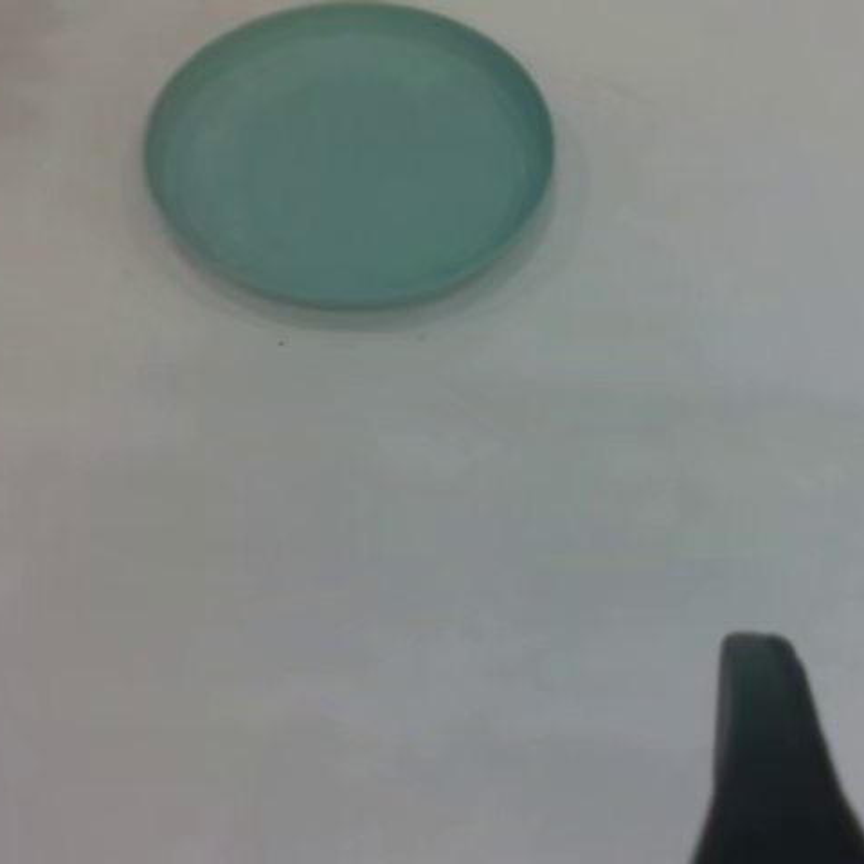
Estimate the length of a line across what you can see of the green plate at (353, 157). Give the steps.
Real size ≈ 20.1 cm
Edges: (146, 155), (551, 155)
Size in the image = 551 - 146 = 405 px
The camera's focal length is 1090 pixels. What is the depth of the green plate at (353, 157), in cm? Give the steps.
Depth = focal length × real size / size in the image = 1090 × 20.1 / 405 = 54.1 cm
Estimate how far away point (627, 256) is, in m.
0.549
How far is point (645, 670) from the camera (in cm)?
44.1
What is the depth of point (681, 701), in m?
0.436
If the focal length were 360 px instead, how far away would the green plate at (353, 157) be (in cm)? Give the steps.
Depth = focal length × real size / size in the image = 360 × 20.1 / 405 = 17.9 cm
